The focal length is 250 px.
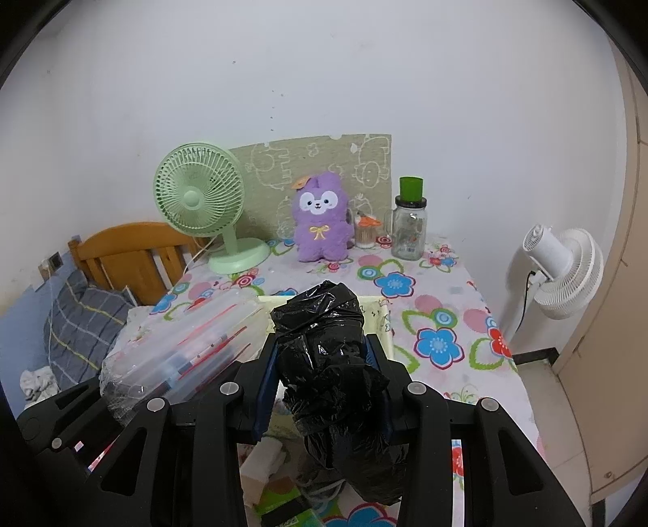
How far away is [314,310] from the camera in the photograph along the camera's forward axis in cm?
10.2

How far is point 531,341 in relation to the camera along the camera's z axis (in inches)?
34.65

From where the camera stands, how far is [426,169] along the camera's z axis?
0.57m

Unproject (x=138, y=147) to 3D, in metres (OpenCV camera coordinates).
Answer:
(-0.608, -0.432, 0.574)

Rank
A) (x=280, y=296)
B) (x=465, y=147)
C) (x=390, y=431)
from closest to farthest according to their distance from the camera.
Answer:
(x=390, y=431)
(x=280, y=296)
(x=465, y=147)

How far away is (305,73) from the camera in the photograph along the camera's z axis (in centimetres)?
46.2

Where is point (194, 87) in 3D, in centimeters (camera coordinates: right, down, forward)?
(-35.9, -53.3, 47.9)

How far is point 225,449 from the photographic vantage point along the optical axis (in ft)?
0.17

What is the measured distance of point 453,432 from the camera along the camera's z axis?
6.2 centimetres

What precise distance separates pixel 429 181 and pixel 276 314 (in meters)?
0.62

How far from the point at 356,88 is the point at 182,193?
46.8 centimetres

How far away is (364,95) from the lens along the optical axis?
0.48 meters

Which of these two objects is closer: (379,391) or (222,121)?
(379,391)

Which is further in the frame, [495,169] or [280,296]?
[495,169]

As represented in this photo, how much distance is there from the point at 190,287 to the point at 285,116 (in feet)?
1.60

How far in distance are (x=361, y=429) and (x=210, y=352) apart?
80 mm

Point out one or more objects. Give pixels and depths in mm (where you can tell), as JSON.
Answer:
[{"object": "crumpled black plastic bag", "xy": [328, 357], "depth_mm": 90}, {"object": "white fan", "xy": [563, 272]}]

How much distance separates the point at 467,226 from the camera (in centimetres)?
62.9
